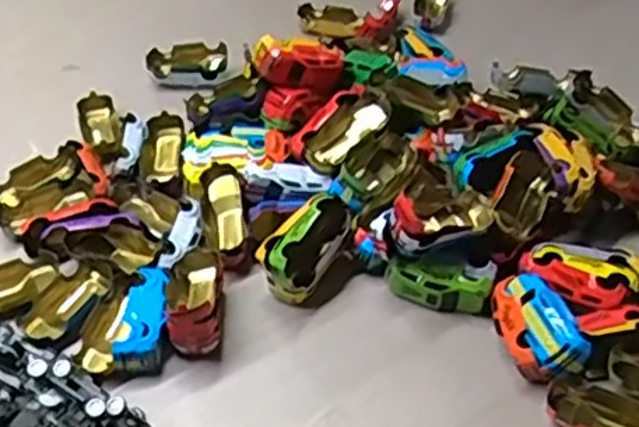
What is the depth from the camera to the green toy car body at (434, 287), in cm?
49.9
